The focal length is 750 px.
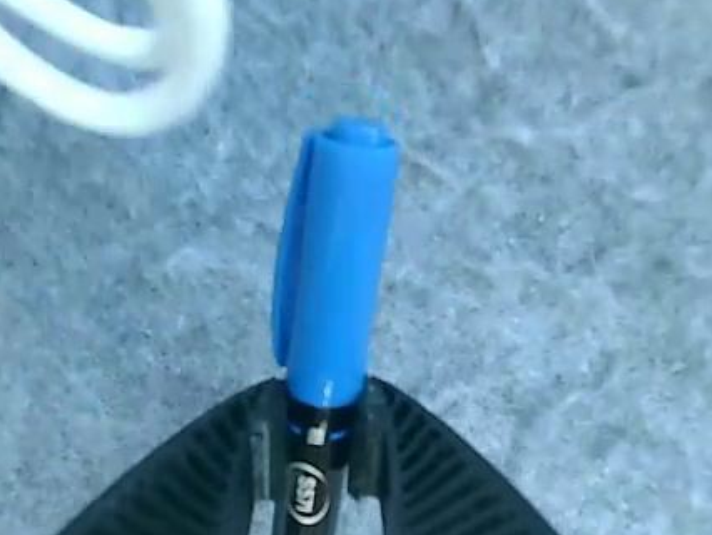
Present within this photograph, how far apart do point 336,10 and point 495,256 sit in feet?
0.187

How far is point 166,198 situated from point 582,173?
8.3 centimetres

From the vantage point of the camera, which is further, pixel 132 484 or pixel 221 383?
pixel 221 383

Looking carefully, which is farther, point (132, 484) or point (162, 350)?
point (162, 350)

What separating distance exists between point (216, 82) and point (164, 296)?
46mm

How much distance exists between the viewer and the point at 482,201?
0.491 ft

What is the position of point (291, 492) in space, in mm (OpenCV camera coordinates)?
(-10, 36, 122)

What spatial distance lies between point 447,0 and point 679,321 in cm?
8.0

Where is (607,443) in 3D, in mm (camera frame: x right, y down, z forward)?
(54, 38, 163)

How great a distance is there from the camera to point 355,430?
0.123 meters

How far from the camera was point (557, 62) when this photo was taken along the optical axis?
142 millimetres

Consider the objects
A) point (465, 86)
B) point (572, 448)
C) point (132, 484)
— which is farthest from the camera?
point (572, 448)

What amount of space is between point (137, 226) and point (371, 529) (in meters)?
0.085

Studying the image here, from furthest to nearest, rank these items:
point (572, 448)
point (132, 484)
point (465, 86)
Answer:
point (572, 448) → point (465, 86) → point (132, 484)

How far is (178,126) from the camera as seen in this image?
5.83 inches

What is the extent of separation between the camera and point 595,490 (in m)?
0.167

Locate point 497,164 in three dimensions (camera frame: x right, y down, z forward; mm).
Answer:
(28, -20, 148)

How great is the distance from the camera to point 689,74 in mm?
142

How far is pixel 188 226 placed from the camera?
0.154 metres

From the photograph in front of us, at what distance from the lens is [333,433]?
0.122 m

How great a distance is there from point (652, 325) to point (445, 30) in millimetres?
73

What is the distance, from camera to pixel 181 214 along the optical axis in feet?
0.503
